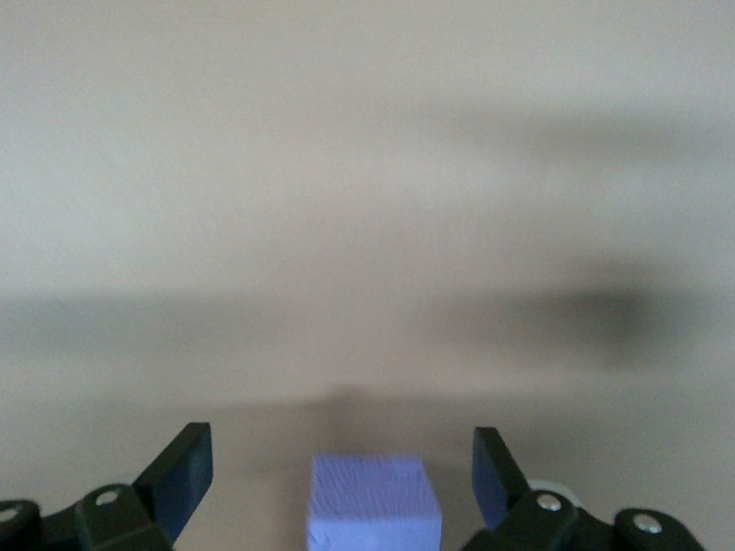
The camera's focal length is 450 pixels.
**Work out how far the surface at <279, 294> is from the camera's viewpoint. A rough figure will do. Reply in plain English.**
From the lens, the surface at <279, 294> is about 25cm away.

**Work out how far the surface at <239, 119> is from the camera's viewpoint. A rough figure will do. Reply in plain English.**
From the lens, the surface at <239, 119> is about 24cm away.

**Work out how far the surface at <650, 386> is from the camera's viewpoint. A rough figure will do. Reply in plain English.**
From the lens, the surface at <650, 386> is about 27cm away.

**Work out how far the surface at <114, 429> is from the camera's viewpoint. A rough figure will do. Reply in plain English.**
From the lens, the surface at <114, 429> is about 24cm away.

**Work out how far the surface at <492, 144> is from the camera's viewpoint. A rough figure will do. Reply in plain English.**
From the lens, the surface at <492, 144> is about 25cm away.

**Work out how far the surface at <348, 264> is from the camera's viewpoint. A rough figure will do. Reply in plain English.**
From the lens, the surface at <348, 264> is about 25cm away.

